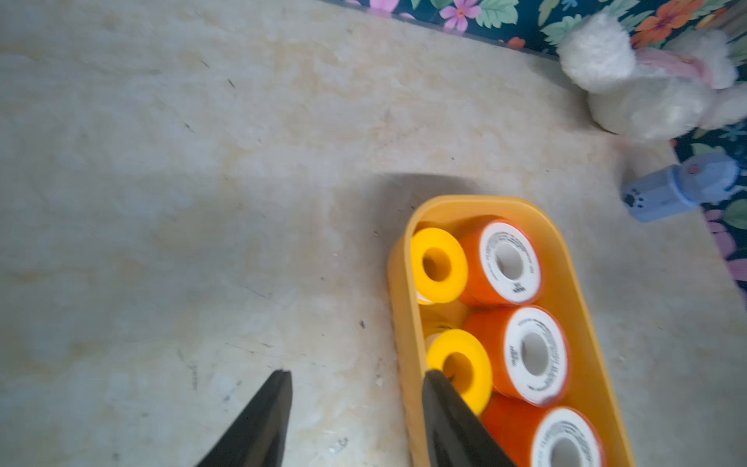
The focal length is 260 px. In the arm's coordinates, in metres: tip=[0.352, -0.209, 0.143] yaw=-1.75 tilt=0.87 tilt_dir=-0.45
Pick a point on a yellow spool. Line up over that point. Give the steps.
Yellow spool: pixel (437, 253)
Going straight down, the gripper lands at: (316, 359)
Gap right in the image ≈ 0.092 m
Gap up in the image ≈ 0.077 m
Image right, in the arm's axes = (cos(yaw), sin(yaw)) = (cos(-1.75), sin(-1.75)) = (-0.178, -0.984)
Image up, in the arm's axes = (-sin(yaw), cos(yaw)) = (0.984, -0.178)
Move = gap right × image right + gap up × image up = 0.092 × (-0.178, -0.984) + 0.077 × (0.984, -0.178) = (0.059, -0.104) m
Target = tip + move = (0.352, -0.209) + (0.059, -0.104) = (0.411, -0.313) m
Length of the move = √(0.059² + (-0.104)²) = 0.120 m
Already lined up (within 0.02 m)? 0.120 ≥ 0.02, so no
